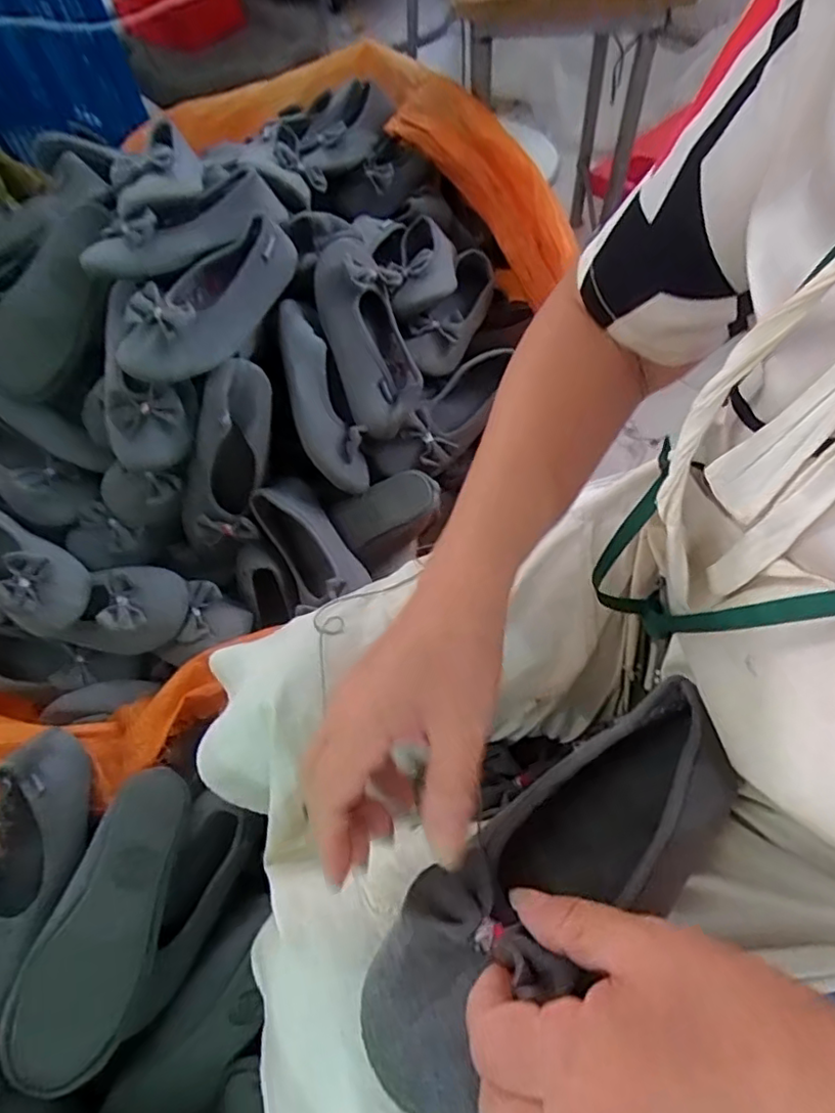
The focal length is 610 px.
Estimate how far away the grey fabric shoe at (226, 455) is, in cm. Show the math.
Opposite edges: (241, 359), (213, 553)
Actual size across the view ~ 23.0 cm
Apparent size = sqrt((241 - 213)**2 + (553 - 359)**2) = 196 px
Distance from the camera = focal length * actual size / apparent size = 610 * 23.0 / 196 = 71.6 cm
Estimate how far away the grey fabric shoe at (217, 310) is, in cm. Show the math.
Opposite edges: (116, 362), (297, 258)
Actual size across the view ~ 24.3 cm
Apparent size = sqrt((297 - 116)**2 + (362 - 258)**2) = 209 px
Distance from the camera = focal length * actual size / apparent size = 610 * 24.3 / 209 = 70.9 cm
